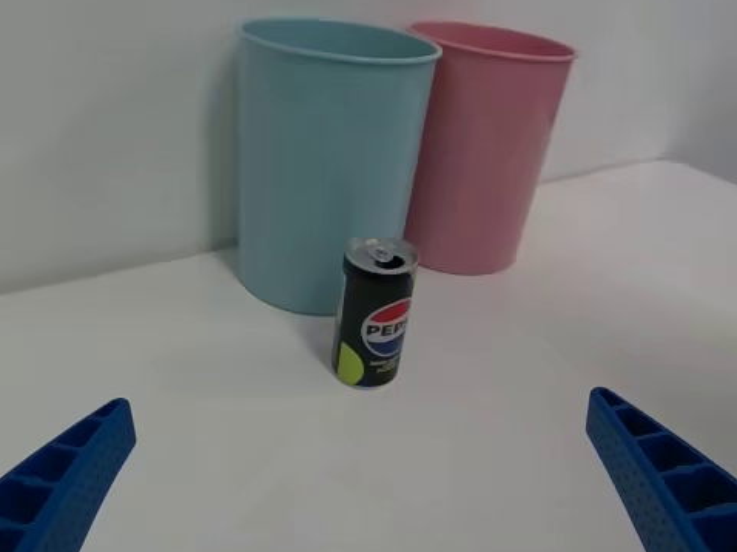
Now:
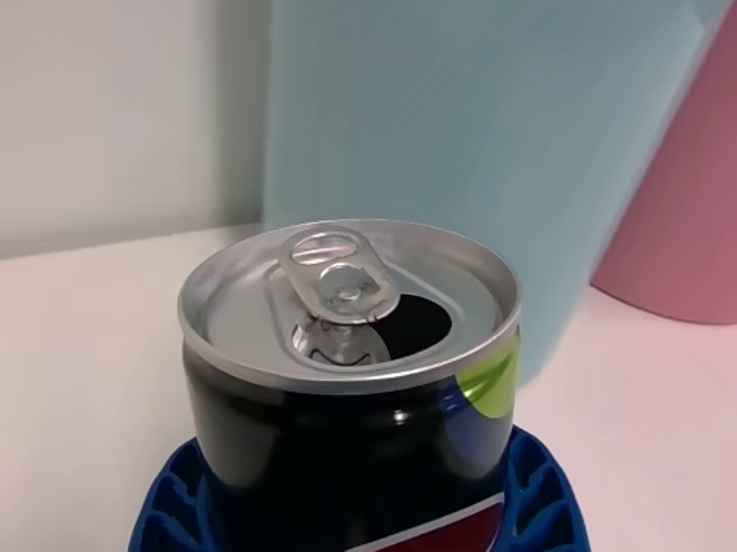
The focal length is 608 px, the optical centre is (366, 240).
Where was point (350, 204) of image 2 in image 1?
[283, 220]
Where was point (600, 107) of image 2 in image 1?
[373, 171]
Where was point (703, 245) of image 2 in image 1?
[457, 232]
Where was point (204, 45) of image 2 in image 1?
[202, 159]
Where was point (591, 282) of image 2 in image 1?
[413, 262]
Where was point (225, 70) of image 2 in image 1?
[212, 170]
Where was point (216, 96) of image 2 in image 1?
[208, 183]
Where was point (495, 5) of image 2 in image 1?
[327, 140]
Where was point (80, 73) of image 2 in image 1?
[145, 177]
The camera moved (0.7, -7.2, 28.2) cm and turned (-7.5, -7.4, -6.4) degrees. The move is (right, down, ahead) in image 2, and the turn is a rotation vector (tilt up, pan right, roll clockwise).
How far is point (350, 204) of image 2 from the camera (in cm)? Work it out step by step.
Same point in image 1: (283, 220)
Lens distortion: small
Corrected for the turn = (283, 220) rotated by (7.5, 7.4, 6.4) degrees = (369, 135)
Disparity in y = 135 - 204 = -69 px
Pixels from centre = 135 - 240 = -105 px
Depth = (focal length · move down - pixels from centre · move ahead) / disparity = (608 · (-7.2) - (-105) · 28.2) / (-69) = (-4377.6 - (-2961)) / (-69) = -1416.6 / (-69) = 20.5 cm
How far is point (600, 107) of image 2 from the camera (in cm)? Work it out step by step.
Same point in image 1: (373, 171)
Lens distortion: small
Corrected for the turn = (373, 171) rotated by (7.5, 7.4, 6.4) degrees = (466, 93)
Disparity in x = 466 - 600 = -134 px
Pixels from centre = 466 - 366 = 100 px
Depth = (focal length · move right - pixels from centre · move ahead) / disparity = (608 · 0.7 - 100 · 28.2) / (-134) = (425.6 - 2820) / (-134) = -2394.4 / (-134) = 17.9 cm
